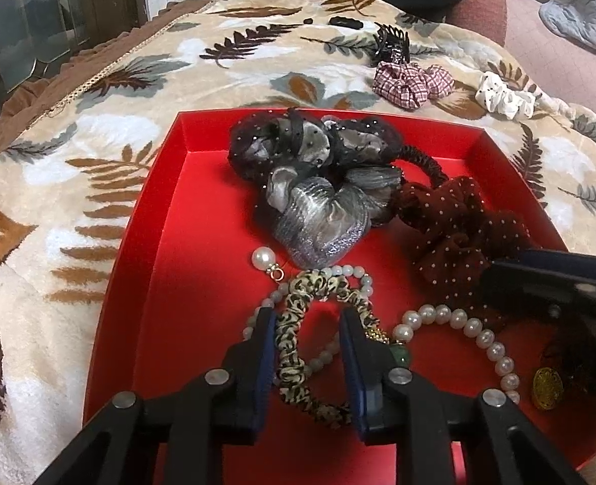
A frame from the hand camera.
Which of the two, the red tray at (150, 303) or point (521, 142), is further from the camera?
point (521, 142)
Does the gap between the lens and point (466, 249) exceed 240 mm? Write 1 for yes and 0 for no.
0
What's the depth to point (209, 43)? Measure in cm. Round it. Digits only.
34
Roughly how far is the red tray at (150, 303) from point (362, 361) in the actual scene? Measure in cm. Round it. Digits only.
10
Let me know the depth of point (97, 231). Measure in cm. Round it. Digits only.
16
